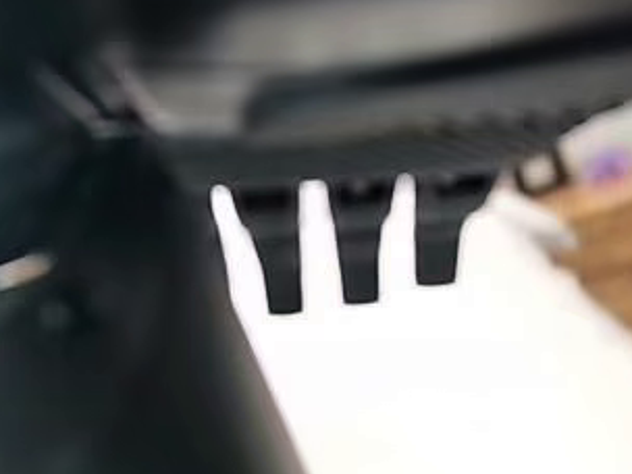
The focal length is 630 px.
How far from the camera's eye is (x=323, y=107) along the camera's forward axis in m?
0.055

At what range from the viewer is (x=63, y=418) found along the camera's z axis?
56 mm

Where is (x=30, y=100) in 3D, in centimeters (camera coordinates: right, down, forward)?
(-2.3, -1.1, 5.3)

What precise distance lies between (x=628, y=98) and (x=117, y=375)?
0.181 ft

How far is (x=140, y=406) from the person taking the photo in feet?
0.195

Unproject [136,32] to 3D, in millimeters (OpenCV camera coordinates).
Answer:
(-14, -16, 49)

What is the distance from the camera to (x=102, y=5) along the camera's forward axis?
0.048 metres

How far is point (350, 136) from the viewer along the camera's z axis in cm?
6.5

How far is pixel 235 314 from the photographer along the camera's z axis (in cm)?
7.1

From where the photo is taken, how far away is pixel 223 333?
68 mm

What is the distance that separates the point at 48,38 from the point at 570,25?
0.135 ft

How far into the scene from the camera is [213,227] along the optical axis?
0.071 m

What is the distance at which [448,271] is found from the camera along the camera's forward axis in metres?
0.149

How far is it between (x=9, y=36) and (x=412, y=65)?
0.032 m

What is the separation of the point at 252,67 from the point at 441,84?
1.6 cm

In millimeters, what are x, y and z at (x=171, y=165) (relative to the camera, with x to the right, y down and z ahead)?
(-16, -8, 71)
